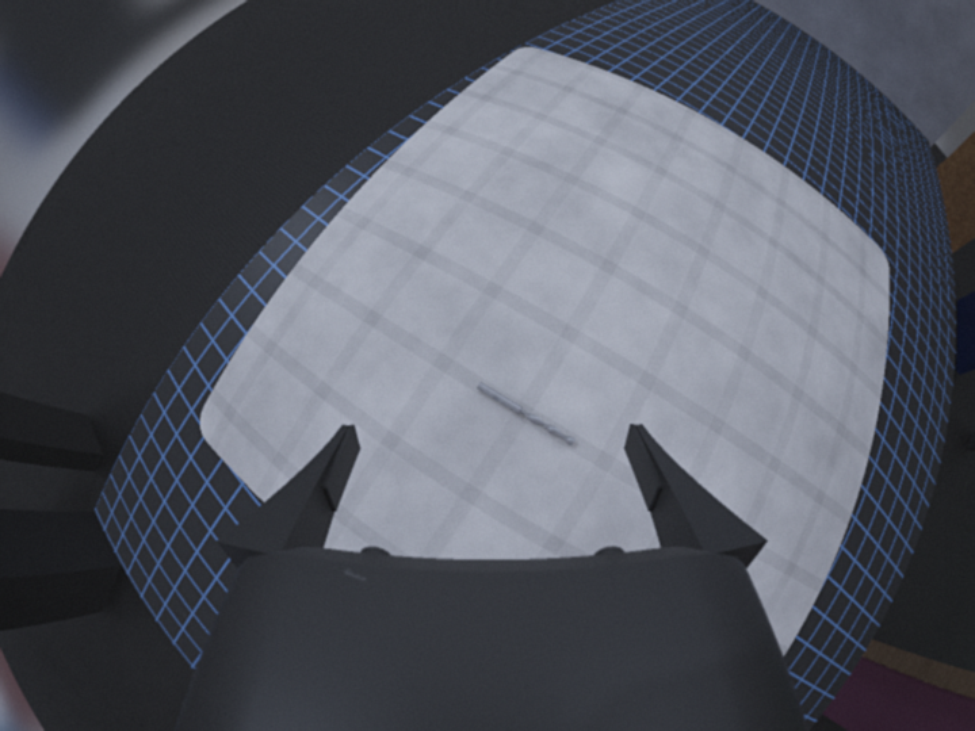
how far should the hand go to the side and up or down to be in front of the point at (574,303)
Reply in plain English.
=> Move 4.5 centimeters to the right and 0.2 centimeters up to align with the point at (574,303).
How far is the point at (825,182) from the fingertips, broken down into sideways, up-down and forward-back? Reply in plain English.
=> Move 30.9 centimeters to the right, 11.0 centimeters up and 19.9 centimeters forward.
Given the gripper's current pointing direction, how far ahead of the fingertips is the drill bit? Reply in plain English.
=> Roughly 6.7 centimeters ahead of the tips.
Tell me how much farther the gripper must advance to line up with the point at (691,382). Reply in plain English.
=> About 7.7 centimeters.
